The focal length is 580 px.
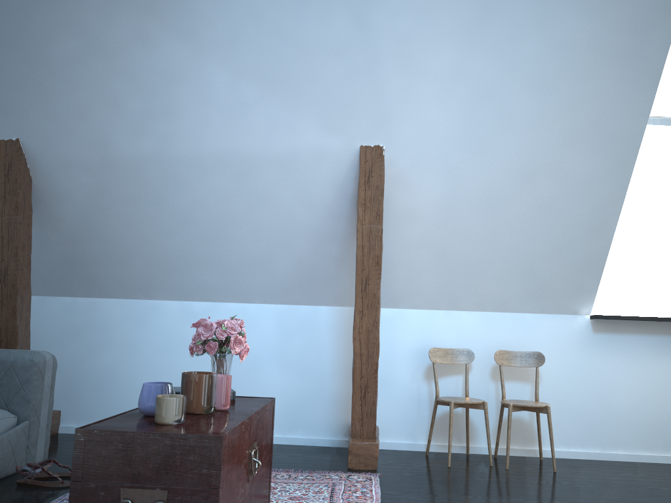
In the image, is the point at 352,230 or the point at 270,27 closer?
the point at 270,27

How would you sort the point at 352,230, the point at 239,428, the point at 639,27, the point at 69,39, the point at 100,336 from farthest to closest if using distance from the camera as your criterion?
the point at 100,336, the point at 352,230, the point at 69,39, the point at 639,27, the point at 239,428

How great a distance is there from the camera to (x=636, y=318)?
3844mm

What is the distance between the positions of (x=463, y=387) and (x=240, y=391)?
153 centimetres

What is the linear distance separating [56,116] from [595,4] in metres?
3.04

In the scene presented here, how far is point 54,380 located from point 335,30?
8.16ft

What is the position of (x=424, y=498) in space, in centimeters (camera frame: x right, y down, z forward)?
(43, 119, 281)

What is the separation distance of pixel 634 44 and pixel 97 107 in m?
2.97

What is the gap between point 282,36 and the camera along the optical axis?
10.2 feet

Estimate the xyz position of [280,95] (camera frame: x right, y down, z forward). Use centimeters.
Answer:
(-31, -88, 328)

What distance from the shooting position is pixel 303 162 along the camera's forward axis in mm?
3497

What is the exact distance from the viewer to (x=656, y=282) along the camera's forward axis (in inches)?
725

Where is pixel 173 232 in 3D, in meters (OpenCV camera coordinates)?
(-1.07, -0.12, 3.84)

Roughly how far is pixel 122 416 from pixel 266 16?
2.14m

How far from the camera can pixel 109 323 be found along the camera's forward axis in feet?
13.6

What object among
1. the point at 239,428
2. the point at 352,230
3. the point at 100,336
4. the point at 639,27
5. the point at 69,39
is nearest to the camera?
the point at 239,428

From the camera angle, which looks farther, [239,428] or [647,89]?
[647,89]

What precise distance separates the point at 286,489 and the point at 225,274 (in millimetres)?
1605

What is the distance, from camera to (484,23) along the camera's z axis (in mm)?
3003

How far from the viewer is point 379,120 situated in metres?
3.32

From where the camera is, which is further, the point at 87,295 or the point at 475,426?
the point at 87,295

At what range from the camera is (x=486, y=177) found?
347cm

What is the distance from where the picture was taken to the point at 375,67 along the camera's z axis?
3160mm
